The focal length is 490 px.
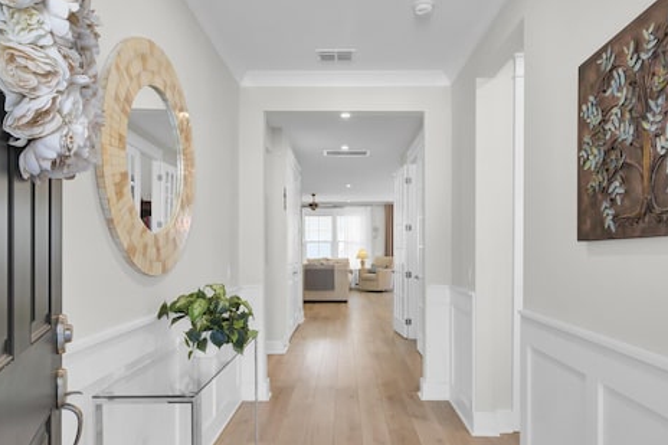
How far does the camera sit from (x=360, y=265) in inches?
556

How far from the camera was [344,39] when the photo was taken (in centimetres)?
312

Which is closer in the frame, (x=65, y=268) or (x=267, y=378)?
(x=65, y=268)

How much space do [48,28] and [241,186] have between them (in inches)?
119

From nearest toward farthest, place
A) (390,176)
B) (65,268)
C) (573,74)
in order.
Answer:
1. (65,268)
2. (573,74)
3. (390,176)

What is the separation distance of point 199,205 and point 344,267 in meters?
7.71

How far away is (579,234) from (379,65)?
2.28 m

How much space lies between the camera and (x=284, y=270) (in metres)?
5.42

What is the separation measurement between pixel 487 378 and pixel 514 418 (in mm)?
329

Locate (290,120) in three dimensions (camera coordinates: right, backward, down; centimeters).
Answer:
(-42, -486, -99)

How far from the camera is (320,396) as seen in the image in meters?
3.74

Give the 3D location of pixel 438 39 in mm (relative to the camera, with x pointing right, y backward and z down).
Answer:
(652, -3083, -1131)

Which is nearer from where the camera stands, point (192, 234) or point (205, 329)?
point (205, 329)

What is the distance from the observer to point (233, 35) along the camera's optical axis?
3.05 meters

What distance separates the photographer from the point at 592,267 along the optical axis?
1555mm

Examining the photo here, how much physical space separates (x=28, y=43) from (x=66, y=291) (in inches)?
35.1

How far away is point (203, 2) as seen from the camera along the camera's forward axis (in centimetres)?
264

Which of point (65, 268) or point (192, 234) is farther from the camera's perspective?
point (192, 234)

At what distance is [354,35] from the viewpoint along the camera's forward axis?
305 centimetres

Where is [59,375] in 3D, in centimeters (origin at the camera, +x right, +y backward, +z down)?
(-56, -101, 32)

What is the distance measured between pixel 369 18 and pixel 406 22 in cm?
22

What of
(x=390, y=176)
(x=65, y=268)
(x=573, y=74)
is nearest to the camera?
(x=65, y=268)

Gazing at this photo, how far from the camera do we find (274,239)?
5.48 metres
